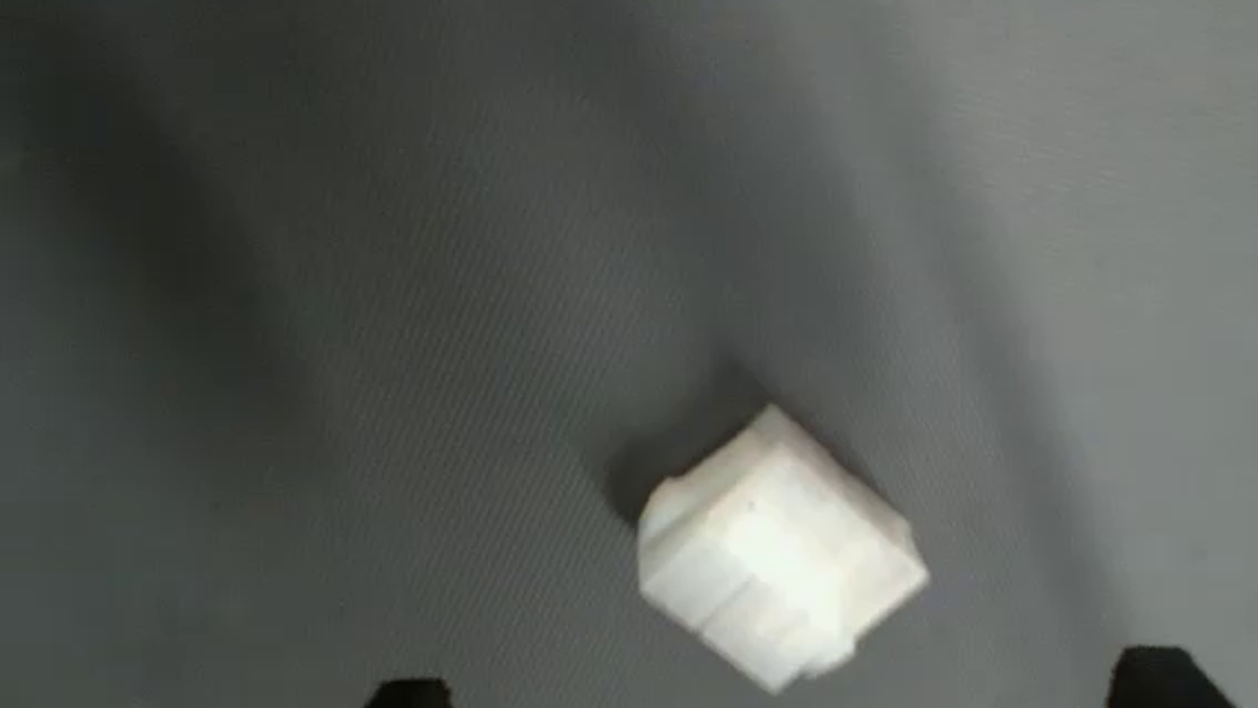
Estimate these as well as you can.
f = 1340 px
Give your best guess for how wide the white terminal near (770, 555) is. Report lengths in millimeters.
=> 28 mm
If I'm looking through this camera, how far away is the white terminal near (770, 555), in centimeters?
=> 14.9 cm
